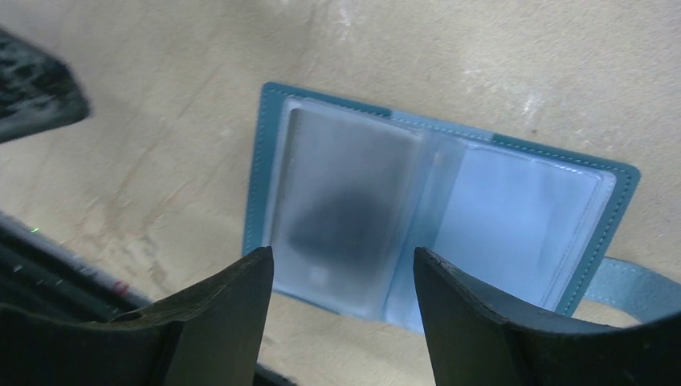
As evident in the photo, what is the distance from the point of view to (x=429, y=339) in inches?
4.62

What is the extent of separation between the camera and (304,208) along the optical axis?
6.32 inches

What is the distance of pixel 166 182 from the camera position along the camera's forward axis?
0.180 meters

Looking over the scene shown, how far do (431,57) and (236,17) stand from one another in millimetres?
84

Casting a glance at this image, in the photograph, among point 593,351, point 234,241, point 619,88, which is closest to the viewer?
point 593,351

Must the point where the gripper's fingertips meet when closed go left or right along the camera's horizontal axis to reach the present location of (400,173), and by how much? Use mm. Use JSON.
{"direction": "right", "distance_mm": 25}

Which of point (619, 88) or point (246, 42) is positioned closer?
point (619, 88)

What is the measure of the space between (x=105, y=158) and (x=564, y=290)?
23.3 cm

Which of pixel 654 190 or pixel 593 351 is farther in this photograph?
pixel 654 190

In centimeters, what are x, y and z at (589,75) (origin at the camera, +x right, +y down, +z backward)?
(9.2, -4.6, -13.0)

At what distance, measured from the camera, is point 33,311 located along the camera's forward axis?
211mm

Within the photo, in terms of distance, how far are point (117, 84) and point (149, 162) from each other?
40mm

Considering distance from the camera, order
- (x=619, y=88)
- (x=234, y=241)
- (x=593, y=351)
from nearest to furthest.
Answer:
(x=593, y=351)
(x=619, y=88)
(x=234, y=241)

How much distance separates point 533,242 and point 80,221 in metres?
0.239

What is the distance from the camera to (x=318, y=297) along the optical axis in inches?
6.75

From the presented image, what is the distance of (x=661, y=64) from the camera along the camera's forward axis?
0.411 ft

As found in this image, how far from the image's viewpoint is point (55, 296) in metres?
0.214

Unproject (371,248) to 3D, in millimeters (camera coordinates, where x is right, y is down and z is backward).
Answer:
(11, 23, -161)

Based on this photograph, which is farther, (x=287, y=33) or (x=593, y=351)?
(x=287, y=33)

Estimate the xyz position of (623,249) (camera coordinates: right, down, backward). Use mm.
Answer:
(119, 22, -148)

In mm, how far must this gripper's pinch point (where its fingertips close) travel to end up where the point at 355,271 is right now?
20

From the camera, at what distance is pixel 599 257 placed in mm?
145

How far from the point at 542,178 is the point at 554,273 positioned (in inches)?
1.71

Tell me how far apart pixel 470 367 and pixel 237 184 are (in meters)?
0.133

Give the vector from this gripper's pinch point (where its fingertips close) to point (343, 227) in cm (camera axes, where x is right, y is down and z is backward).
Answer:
(0.0, -1.3, -1.3)

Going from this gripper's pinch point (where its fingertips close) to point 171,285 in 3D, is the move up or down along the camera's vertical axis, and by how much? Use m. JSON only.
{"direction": "down", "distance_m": 0.025}

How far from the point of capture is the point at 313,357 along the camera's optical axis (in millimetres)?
199
